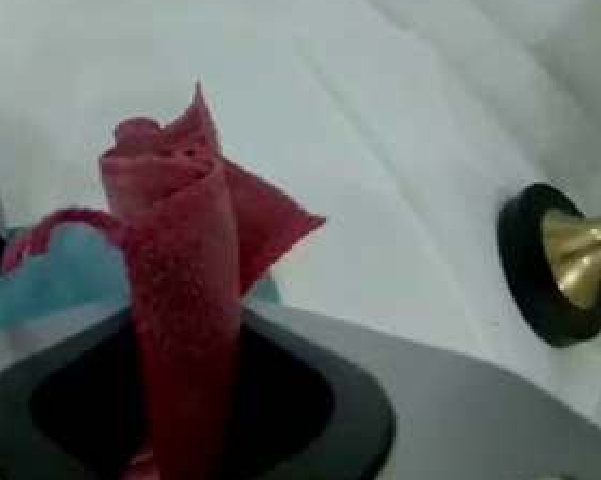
<question>Along the viewing direction, how far away is the point at <483, 70>? A rough figure will do. Reply in plain English.</question>
<answer>Maybe 330 mm.</answer>
<question>Depth-wise, which is further back, the point at <303, 191> or the point at <184, 429>? Reply in plain English.</question>
<answer>Looks like the point at <303, 191>.</answer>
<question>Is the point at <9, 72> at a shallower depth than the point at <308, 48>? Yes or no?</question>
<answer>Yes.</answer>
<question>Where along the depth axis is the point at <100, 202>, counting from the camera? A rough figure will do. Reply in plain English.</question>
<answer>It's 164 mm away.</answer>
<question>how far away is the point at <323, 305> from the camera in this shot
A rough figure will do. Reply in plain English.</question>
<answer>It's 202 mm away.</answer>
<question>Please estimate how far the point at <9, 72> lies from the point at <323, 305>. A rough figure will do. Reply in plain English.</question>
<answer>Looks like 279 mm.</answer>
<question>What is the direct line distance between the point at <184, 429> and the point at <303, 191>? A rough figure will do. Reply in plain English.</question>
<answer>Roughly 163 mm in a straight line.</answer>
